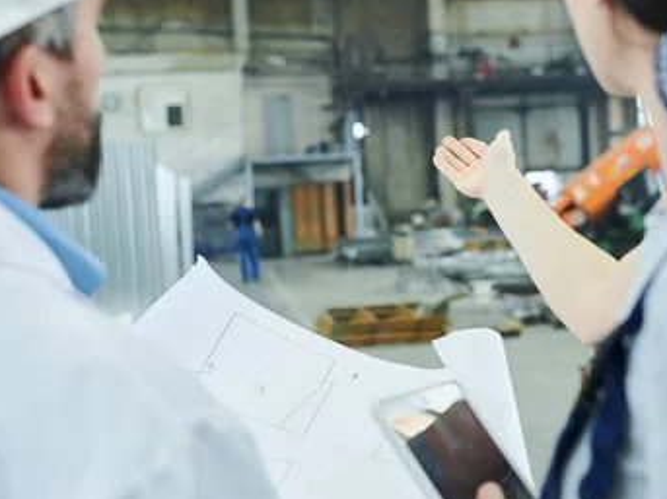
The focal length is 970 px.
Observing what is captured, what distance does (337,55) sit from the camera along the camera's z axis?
18.7 m

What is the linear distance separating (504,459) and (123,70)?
1758cm

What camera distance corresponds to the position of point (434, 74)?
61.9ft

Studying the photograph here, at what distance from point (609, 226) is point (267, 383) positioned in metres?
9.17

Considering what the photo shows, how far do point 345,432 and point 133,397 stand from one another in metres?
0.73

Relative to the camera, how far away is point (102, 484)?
770 mm

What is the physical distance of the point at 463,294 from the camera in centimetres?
1081

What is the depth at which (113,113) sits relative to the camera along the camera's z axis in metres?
18.1

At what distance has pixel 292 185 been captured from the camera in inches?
720

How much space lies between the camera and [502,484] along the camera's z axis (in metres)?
1.12

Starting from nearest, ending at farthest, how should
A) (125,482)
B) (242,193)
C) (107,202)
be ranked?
(125,482) → (107,202) → (242,193)

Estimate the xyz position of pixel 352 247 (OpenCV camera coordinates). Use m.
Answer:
(0.32, -0.03, 15.49)

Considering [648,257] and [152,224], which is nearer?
[648,257]

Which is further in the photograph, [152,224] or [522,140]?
[522,140]

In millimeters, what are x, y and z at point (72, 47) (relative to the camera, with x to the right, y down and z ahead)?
(-268, -209, 1031)

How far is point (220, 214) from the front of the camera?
1792 centimetres

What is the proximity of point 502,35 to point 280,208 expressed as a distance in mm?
5678

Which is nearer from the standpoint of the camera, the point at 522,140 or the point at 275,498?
the point at 275,498

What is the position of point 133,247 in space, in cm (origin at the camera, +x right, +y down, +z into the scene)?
(-143, -1, 712)

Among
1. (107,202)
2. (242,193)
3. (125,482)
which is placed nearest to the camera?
(125,482)

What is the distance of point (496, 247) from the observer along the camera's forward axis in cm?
1294

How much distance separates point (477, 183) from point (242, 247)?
12.6 m

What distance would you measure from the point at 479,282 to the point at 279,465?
8731mm
